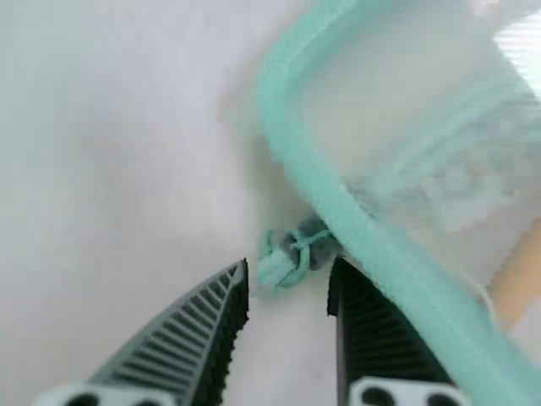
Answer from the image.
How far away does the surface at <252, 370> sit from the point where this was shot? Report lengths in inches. 6.2 in
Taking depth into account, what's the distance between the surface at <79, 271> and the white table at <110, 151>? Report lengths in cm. 5.7 cm
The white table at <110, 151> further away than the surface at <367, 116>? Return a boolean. true
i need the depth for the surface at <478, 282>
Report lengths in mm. 135 mm
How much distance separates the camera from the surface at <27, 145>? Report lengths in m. 0.167 m
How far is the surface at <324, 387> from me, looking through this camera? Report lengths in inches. 6.0 in
